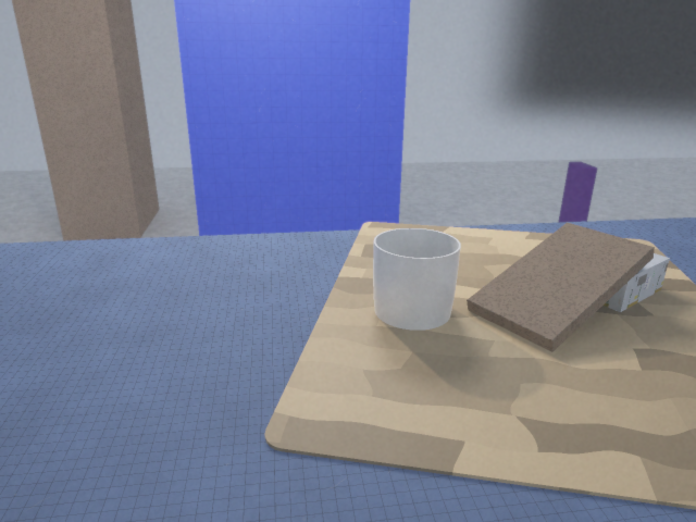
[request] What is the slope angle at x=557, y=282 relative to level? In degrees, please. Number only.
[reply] 17
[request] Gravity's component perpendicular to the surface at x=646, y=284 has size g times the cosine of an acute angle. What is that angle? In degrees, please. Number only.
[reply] 90
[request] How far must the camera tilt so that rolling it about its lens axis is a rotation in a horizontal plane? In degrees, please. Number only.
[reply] 67
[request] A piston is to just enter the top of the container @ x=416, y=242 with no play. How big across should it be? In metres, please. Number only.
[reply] 0.07
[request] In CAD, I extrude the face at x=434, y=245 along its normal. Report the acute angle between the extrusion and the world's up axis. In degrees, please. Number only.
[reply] 90
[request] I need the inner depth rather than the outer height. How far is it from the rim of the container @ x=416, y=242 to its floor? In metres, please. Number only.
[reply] 0.06
